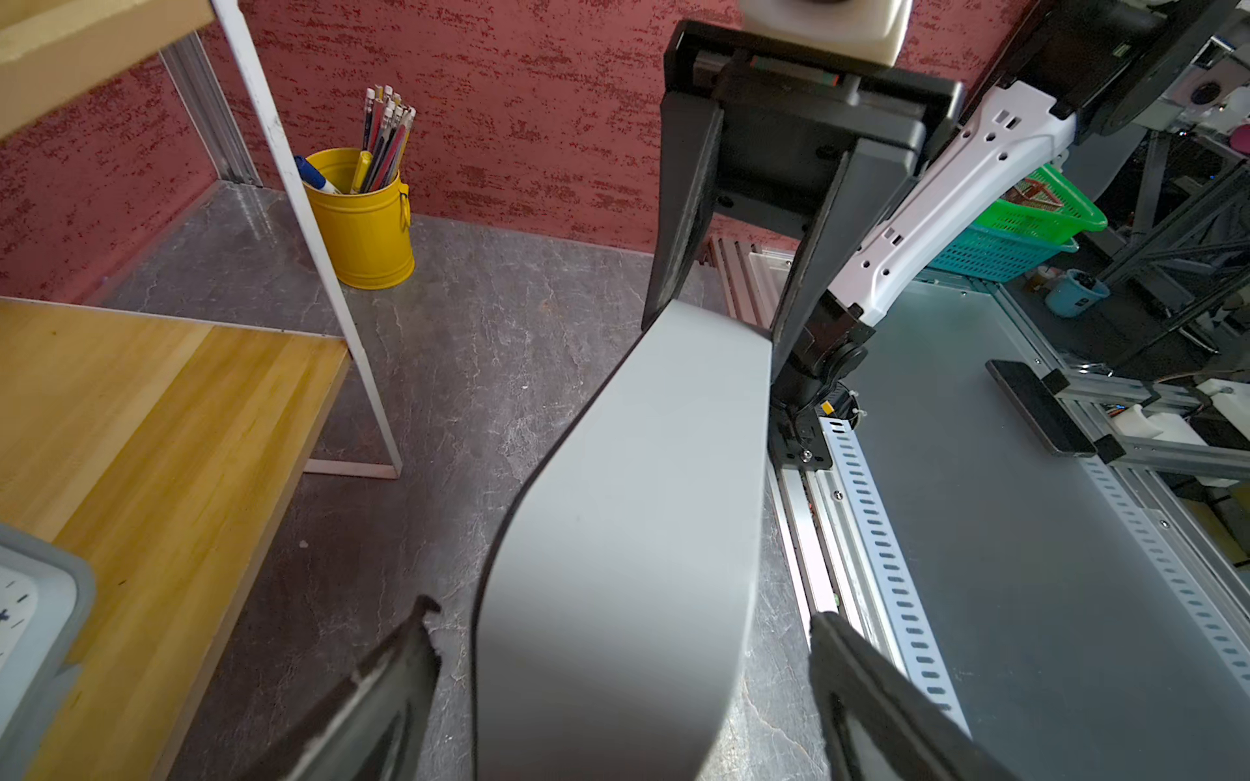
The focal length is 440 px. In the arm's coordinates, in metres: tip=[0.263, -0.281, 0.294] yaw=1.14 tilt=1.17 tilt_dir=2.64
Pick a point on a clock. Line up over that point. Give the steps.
Clock: pixel (629, 540)
Going straight down, the gripper lands at: (621, 635)
Gap right in the picture ≈ -0.005 m
Gap up in the picture ≈ 0.004 m
Picture right, in the arm's axes = (cos(yaw), sin(yaw)) = (cos(1.14), sin(1.14)) = (0.418, 0.909)
Picture up, in the arm's axes = (-sin(yaw), cos(yaw)) = (-0.909, 0.418)
Move = gap right × picture right + gap up × picture up = -0.005 × (0.418, 0.909) + 0.004 × (-0.909, 0.418) = (-0.006, -0.003) m
New position = tip + move = (0.263, -0.281) + (-0.006, -0.003) = (0.257, -0.284) m
Length of the move = √((-0.006)² + (-0.003)²) = 0.007 m
Already lined up (within 0.02 m)? 0.007 < 0.02, so yes
